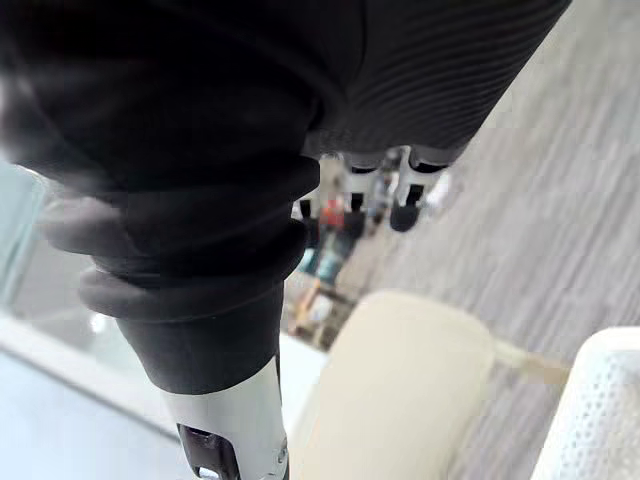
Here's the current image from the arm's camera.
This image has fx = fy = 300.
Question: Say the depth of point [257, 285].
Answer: Approximately 0.065 m

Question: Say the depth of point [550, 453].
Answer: Approximately 0.290 m

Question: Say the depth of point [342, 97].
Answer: Approximately 0.064 m

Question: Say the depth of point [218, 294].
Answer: Approximately 0.062 m

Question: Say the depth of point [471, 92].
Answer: Approximately 0.073 m

